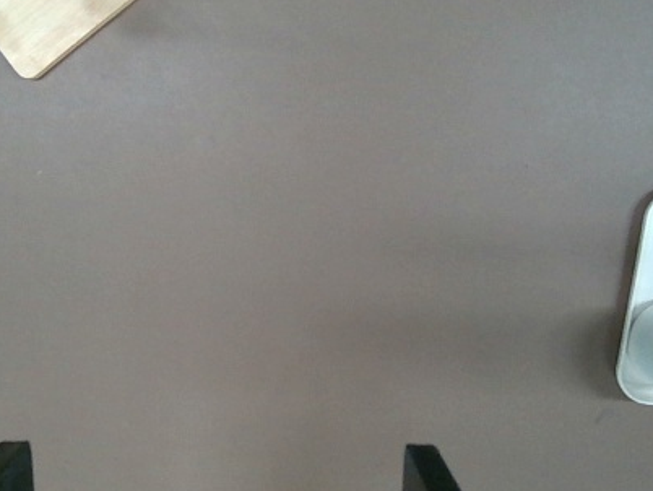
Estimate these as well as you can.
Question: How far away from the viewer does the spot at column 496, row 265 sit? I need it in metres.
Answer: Around 0.650 metres

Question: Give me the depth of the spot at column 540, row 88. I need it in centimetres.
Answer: Around 62.5 centimetres

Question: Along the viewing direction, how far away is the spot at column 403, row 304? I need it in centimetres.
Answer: Around 65.0 centimetres

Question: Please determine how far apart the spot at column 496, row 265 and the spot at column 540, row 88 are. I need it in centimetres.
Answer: Around 17.6 centimetres

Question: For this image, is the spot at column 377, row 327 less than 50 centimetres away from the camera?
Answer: No

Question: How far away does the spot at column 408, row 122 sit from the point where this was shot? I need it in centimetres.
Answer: Around 62.3 centimetres

